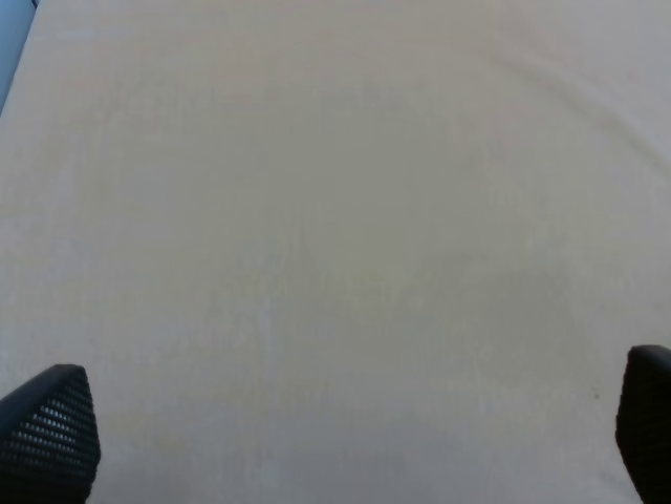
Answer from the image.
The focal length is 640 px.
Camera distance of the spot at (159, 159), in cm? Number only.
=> 46.8
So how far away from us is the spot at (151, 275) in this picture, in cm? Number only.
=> 41.5
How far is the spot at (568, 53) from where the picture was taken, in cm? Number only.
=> 50.7
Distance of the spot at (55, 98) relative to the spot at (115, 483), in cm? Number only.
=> 31.1
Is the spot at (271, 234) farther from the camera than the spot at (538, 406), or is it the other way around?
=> spot at (271, 234)
